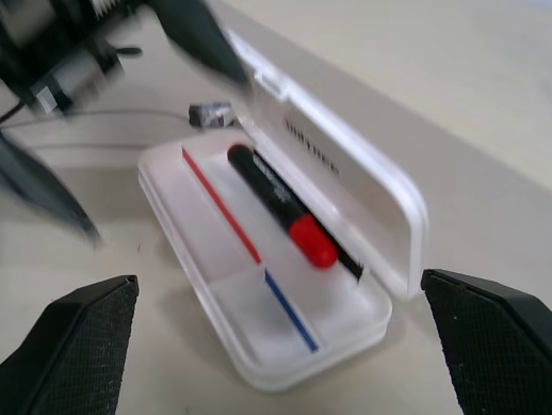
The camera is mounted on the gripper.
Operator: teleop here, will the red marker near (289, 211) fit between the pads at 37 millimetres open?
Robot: yes
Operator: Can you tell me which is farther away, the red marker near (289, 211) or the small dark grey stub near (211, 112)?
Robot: the small dark grey stub
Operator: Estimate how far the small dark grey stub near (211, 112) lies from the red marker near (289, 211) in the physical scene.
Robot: It's about 0.134 metres.
